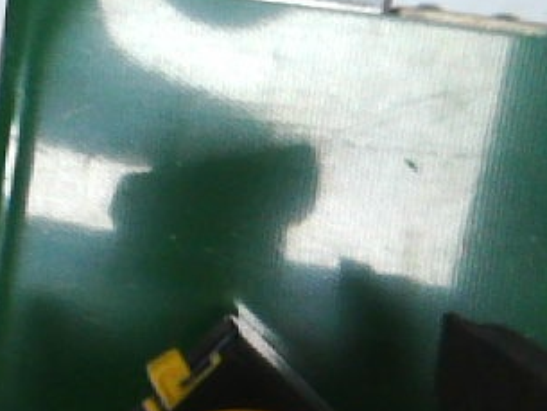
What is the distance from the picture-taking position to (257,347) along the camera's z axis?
17.5cm

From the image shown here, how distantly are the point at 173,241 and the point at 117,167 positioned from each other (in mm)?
19

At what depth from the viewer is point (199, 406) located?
6.71 inches

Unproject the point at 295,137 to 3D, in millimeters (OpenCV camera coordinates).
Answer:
(4, -14, 176)

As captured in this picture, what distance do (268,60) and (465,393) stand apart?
3.41 inches

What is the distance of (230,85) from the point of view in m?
0.175

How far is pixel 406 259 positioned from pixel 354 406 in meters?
0.031

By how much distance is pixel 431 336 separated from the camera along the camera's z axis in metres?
0.178

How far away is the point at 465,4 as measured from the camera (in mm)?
250

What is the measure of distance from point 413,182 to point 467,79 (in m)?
0.022

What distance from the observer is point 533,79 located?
17.7 centimetres

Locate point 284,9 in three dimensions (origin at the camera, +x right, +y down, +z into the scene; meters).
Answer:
(0.002, -0.039, 0.175)

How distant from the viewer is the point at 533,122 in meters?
0.178

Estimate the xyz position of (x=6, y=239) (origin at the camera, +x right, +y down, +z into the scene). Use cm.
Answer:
(-5.4, 0.7, 17.5)

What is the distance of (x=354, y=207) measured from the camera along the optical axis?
0.581 feet

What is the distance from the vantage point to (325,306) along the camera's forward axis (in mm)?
177

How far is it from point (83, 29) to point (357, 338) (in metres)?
0.082

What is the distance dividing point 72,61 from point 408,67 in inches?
2.62
